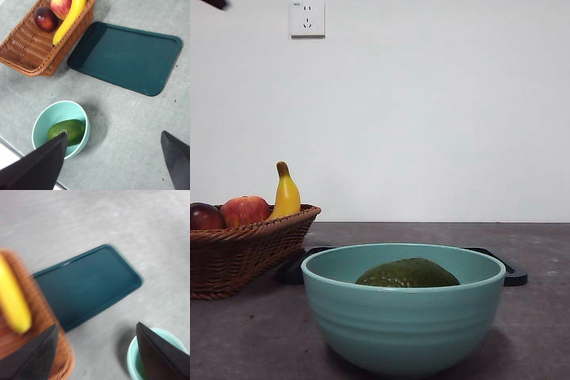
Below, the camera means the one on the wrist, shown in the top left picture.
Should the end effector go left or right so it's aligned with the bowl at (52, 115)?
left
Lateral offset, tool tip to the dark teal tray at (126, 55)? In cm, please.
3.2 right
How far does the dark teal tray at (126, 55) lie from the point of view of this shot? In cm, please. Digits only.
44.5
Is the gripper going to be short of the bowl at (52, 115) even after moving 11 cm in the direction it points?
Yes.
